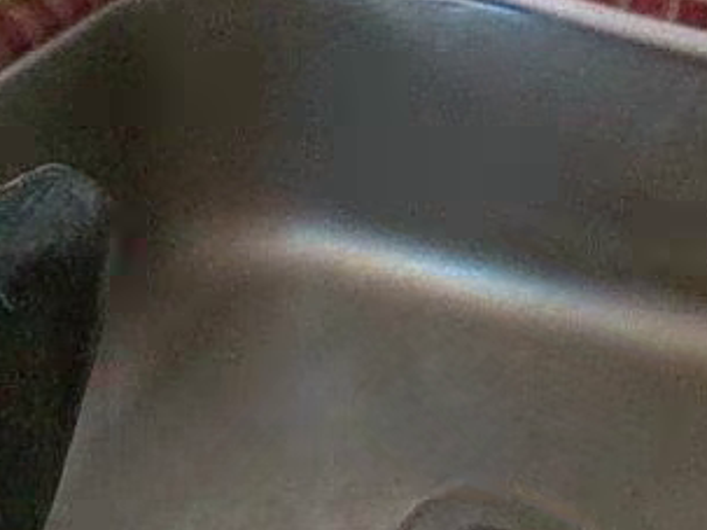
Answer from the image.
If you measured straight from pixel (418, 451) to pixel (94, 346) with a ruler, what would you get? Reply in plain English. The distance is about 296 millimetres.
If you measured straight from pixel (162, 141) to pixel (171, 321) with a ruler, what would you get? Reply in plain English. The distance is about 76 millimetres.
If you measured straight from pixel (400, 475) to pixel (197, 173) with a ruler, what would you get? Reply in plain English. The distance is about 153 millimetres.
Camera distance of pixel (171, 321)? Reply in plain English. Approximately 402 millimetres.
Is the camera closer to pixel (94, 346) than to pixel (400, 475)? Return a boolean. true
